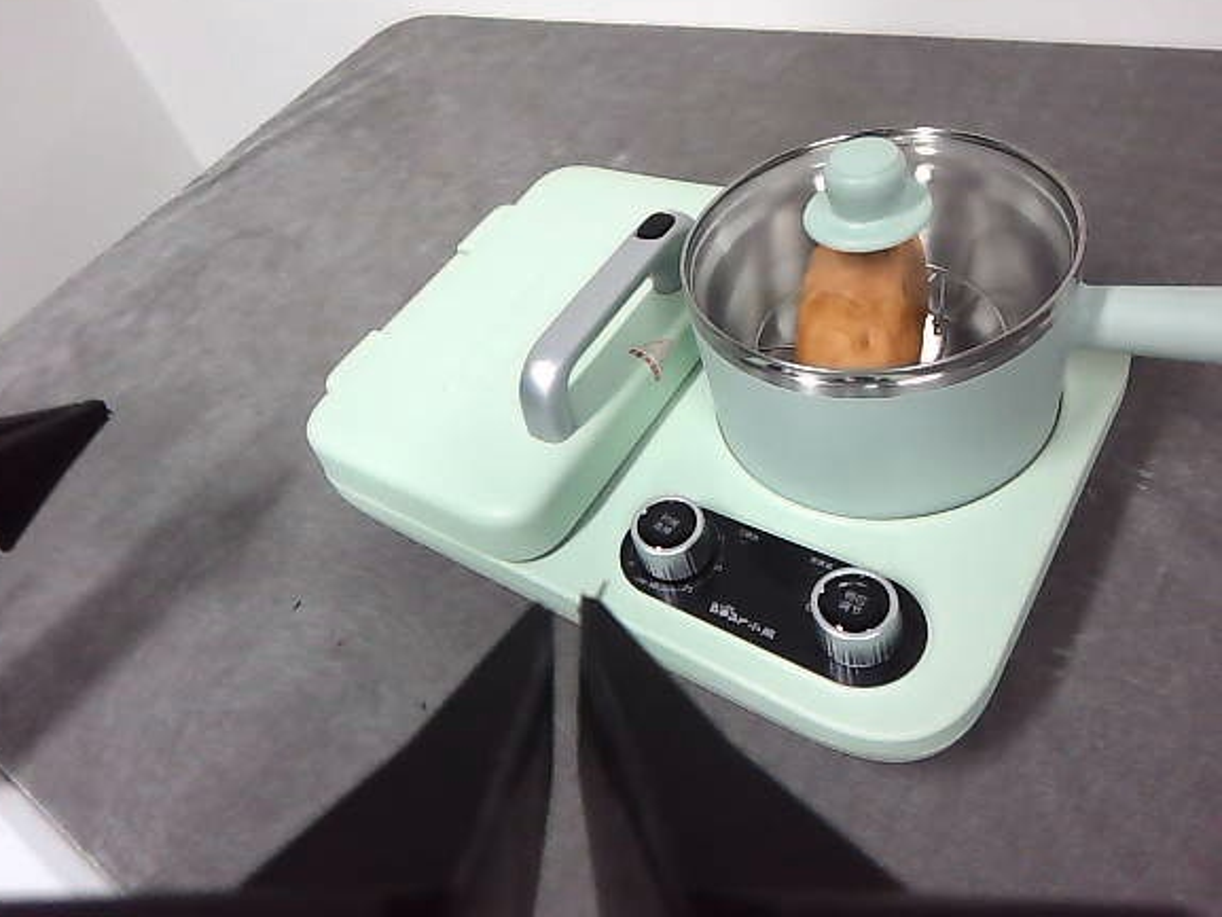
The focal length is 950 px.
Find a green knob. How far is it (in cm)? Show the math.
Position in the image: (871, 208)
Endpoints: (850, 250), (897, 148)
Span in pixels = sqrt((897 - 850)^2 + (250 - 148)^2) = 112 px
Real span ≈ 4.1 cm
Distance = focal length * real span / span in pixels = 950 * 4.1 / 112 = 34.8 cm
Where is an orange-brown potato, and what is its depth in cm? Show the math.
Position in the image: (863, 303)
Endpoints: (799, 302), (926, 302)
Span in pixels = 926 - 799 = 127 px
Real span ≈ 5.2 cm
Distance = focal length * real span / span in pixels = 950 * 5.2 / 127 = 38.9 cm
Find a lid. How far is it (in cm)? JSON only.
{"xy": [420, 435], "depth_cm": 47.9}
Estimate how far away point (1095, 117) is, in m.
0.632
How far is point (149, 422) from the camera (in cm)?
70.4
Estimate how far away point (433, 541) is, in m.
0.483
